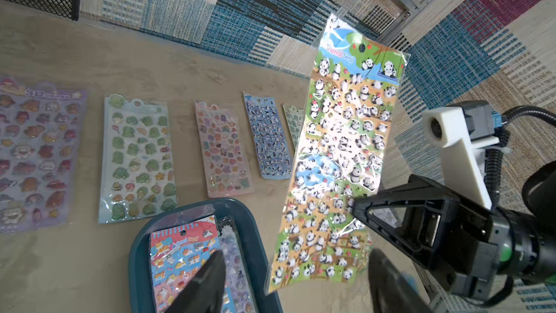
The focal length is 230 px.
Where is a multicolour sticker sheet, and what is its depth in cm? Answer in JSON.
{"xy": [324, 243], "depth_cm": 21.0}
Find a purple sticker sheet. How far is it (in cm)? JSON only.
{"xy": [32, 117], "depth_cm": 30.4}
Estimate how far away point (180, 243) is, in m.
0.327
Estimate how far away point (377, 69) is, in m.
0.211
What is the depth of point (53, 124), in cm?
31.5
